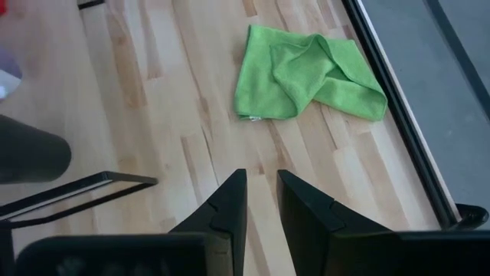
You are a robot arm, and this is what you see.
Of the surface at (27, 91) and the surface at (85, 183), the surface at (85, 183) is higher.
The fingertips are 0.349 metres off the work surface.
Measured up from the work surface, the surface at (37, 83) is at 0.148 metres.
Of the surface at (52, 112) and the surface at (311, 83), the surface at (311, 83) is lower.
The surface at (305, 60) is 0.017 metres above the work surface.
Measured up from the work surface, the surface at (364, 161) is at 0.000 metres.
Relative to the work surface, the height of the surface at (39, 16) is 0.147 metres.
